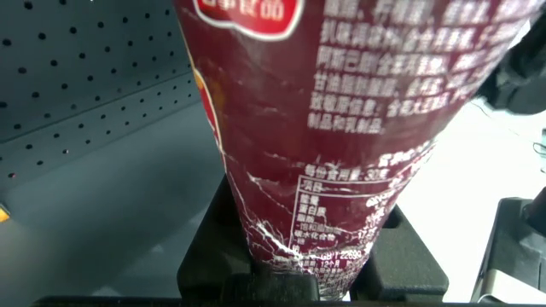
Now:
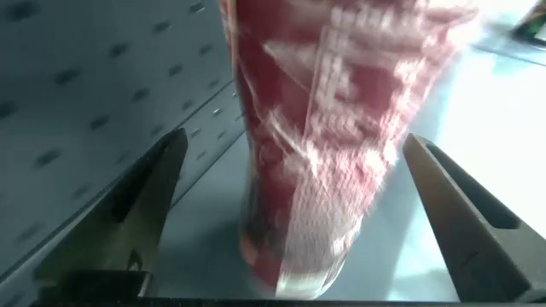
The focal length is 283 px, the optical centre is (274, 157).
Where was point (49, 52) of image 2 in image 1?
[145, 30]
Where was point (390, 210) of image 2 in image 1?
hidden
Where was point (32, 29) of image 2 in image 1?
[144, 23]
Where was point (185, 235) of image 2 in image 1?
[169, 129]
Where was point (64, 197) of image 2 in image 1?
[129, 84]
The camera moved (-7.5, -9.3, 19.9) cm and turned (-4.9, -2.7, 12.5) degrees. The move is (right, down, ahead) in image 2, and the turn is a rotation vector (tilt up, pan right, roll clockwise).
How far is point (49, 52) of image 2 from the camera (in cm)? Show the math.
Same point in image 1: (145, 30)
Lens distortion: small
Corrected for the turn = (145, 30) rotated by (4.9, 2.7, -12.5) degrees = (129, 34)
Parallax in x = 129 - 49 = 80 px
Pixels from centre = 129 - 274 = -145 px
Depth = (focal length · move right - pixels from centre · move ahead) / parallax = (283 · (-7.5) - (-145) · 19.9) / 80 = (-2122.5 - (-2885.5)) / 80 = 763 / 80 = 9.5 cm
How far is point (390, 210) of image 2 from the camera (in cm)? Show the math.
Same point in image 1: hidden, so can't triangulate
Estimated depth ≈ 20.7 cm
